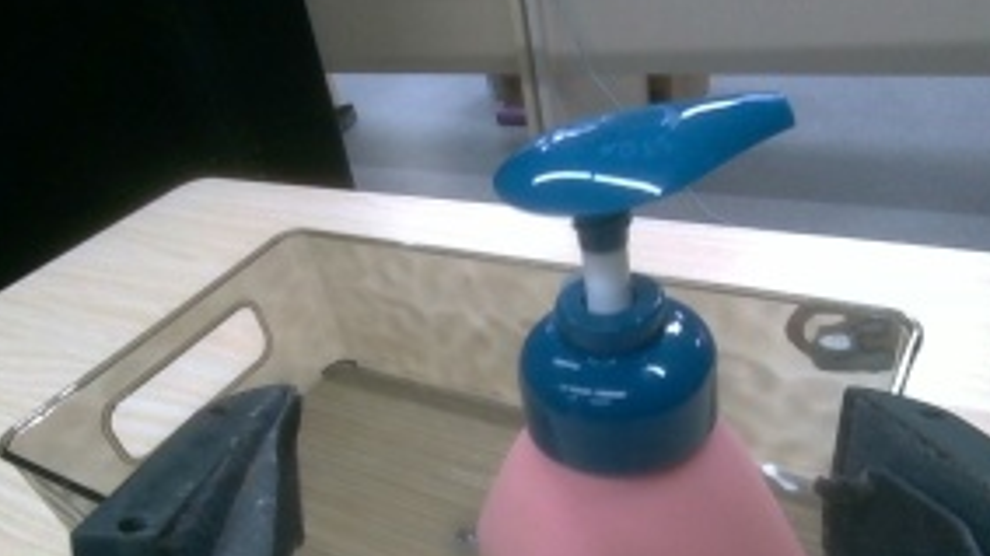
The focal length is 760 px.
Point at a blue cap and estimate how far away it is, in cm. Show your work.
Pixel: (620, 368)
Endpoints: (522, 375), (711, 375)
Apparent size = 711 - 522 = 189 px
Physical size ≈ 3.5 cm
Distance = focal length · physical size / apparent size = 760 · 3.5 / 189 = 14.1 cm
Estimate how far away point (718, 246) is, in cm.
42.5
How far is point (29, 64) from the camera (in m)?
1.029
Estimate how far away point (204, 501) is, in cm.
7.3
